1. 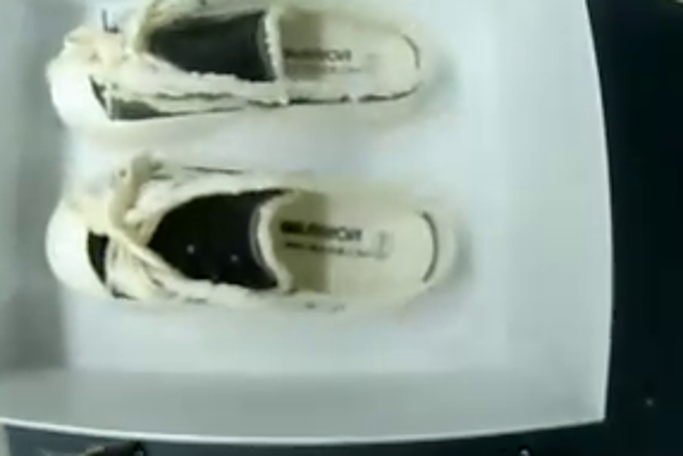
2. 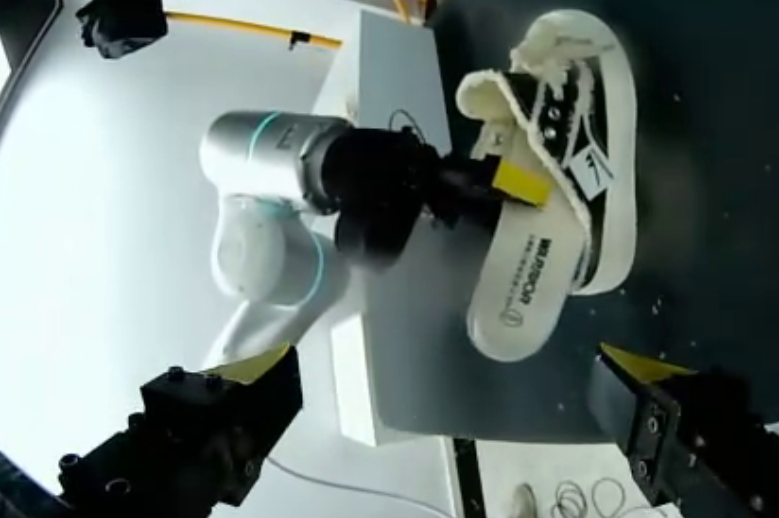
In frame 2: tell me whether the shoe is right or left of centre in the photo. right
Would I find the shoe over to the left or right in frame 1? left
